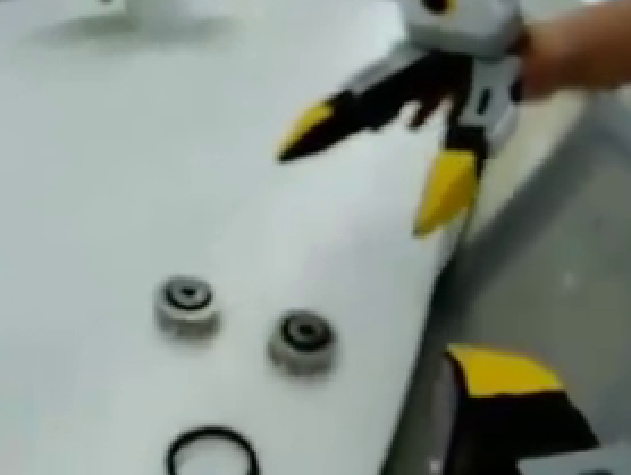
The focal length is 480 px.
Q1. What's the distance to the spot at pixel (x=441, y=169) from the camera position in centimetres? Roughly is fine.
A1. 26 cm

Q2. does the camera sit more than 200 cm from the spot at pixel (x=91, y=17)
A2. no

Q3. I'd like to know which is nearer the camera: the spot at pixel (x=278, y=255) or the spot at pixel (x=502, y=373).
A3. the spot at pixel (x=502, y=373)

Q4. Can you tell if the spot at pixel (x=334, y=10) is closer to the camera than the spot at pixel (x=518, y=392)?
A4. no

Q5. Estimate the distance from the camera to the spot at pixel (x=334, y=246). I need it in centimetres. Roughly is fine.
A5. 40 cm

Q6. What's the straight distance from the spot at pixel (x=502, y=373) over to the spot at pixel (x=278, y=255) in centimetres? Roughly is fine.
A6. 27 cm

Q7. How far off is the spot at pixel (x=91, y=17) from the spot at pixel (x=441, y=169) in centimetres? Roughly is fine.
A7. 96 cm

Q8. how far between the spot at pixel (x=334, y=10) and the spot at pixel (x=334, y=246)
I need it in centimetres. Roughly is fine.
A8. 117 cm

